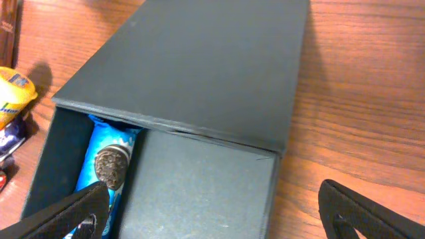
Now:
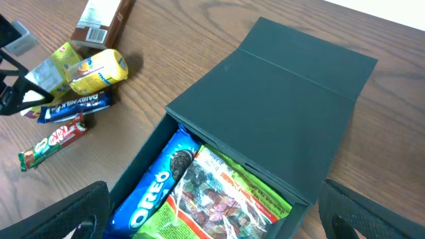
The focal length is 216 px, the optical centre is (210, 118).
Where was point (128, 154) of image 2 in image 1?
hidden
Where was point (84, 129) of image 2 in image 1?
[2, 178]
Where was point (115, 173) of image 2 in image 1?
hidden
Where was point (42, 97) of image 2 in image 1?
out of view
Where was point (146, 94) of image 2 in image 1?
hidden
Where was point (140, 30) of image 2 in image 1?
[37, 33]
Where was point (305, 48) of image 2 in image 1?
out of view
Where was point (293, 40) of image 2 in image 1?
out of view
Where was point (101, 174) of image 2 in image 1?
hidden
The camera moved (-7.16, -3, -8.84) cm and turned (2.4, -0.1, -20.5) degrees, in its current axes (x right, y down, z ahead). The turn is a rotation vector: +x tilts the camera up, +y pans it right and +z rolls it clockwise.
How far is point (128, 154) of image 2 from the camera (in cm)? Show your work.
In image 1: hidden, so can't triangulate
Estimated depth ≈ 35.7 cm
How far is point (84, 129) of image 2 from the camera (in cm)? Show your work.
In image 1: (2, 178)
Lens distortion: small
Without the rotation = (2, 178) rotated by (-2.4, 0.1, 20.5) degrees = (-8, 110)
Shift in x = -8 − 84 = -92 px
Pixels from centre = -8 − 210 = -218 px
Depth = (focal length × move right − pixels from centre × move ahead) ÷ shift = (216 × (-7.16) − (-218) × (-8.84)) ÷ (-92) = (-1546.56 − 1927.12) ÷ (-92) = -3473.68 ÷ (-92) = 37.8 cm
